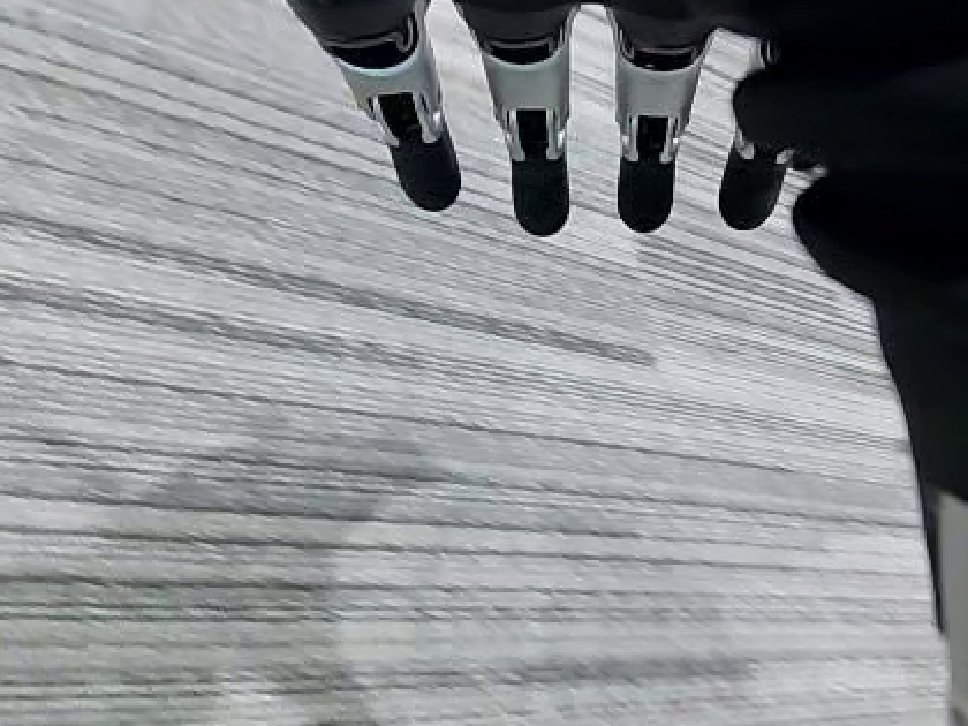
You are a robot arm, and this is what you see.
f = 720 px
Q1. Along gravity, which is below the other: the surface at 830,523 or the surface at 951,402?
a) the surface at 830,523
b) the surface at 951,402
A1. a) the surface at 830,523

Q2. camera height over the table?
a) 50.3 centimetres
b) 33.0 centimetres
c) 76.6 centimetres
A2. b) 33.0 centimetres

